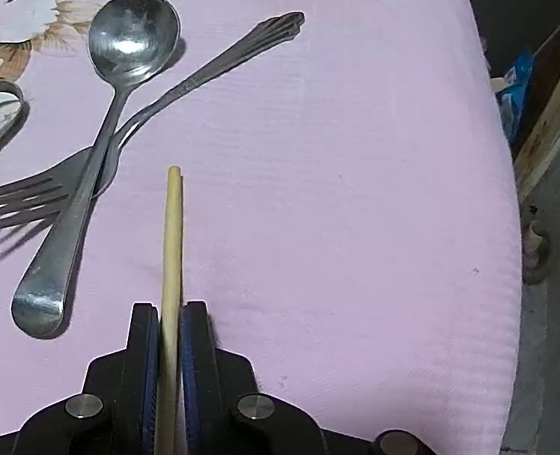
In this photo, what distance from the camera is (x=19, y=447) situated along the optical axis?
61 mm

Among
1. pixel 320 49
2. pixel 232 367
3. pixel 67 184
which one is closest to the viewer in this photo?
pixel 232 367

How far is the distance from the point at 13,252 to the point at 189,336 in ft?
0.25

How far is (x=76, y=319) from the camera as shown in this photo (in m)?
0.13

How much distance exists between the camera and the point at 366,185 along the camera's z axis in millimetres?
159

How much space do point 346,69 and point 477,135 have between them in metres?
0.06

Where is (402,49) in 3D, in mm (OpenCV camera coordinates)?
(63, -83, 206)

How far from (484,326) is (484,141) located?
0.08 m

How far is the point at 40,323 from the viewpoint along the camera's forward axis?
12.2 centimetres

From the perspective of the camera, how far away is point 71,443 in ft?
0.21

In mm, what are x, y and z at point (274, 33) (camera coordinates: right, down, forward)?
(1, -91, 206)

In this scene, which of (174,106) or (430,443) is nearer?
(430,443)

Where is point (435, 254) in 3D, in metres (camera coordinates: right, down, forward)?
(0.052, 0.009, 0.147)

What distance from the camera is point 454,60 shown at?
206mm

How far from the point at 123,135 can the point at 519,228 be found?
0.511ft

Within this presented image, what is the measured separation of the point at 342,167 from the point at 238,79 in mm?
61

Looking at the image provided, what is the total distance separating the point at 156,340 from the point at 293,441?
0.04 meters

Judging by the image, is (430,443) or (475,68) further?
(475,68)

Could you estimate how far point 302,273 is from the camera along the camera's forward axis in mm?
141

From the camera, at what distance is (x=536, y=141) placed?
0.96 metres

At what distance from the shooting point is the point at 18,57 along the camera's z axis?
7.56 inches

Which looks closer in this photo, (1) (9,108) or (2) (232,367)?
(2) (232,367)

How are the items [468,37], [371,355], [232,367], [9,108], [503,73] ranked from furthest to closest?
1. [503,73]
2. [468,37]
3. [9,108]
4. [371,355]
5. [232,367]
